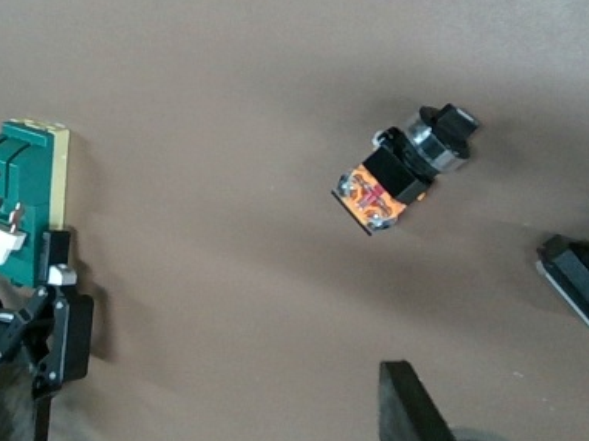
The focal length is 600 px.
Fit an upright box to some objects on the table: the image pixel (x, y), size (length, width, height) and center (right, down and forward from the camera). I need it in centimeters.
1. black plastic part: [451, 125]; [3.2, 1.7, 2.6]; [8.2, -4.9, 30.9] cm
2. black plastic part: [395, 141]; [3.5, 1.2, 2.7]; [6.2, -3.6, 32.0] cm

